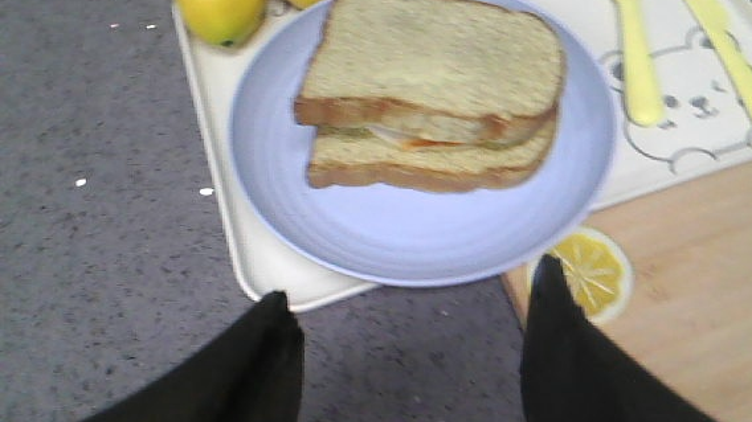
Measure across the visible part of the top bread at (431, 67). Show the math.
True size ≈ 13.7 cm
Endpoints: (315, 52), (562, 84)
Apparent size = √((562 − 315)² + (84 − 52)²) = 249 px
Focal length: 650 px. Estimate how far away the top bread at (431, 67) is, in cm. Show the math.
Depth = focal length × true size / apparent size = 650 × 13.7 / 249 = 35.8 cm
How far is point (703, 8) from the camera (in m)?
0.463
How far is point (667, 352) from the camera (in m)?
0.334
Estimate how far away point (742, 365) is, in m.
0.331
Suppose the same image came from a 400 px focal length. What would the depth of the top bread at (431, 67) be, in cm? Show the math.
Depth = focal length × true size / apparent size = 400 × 13.7 / 249 = 22.0 cm
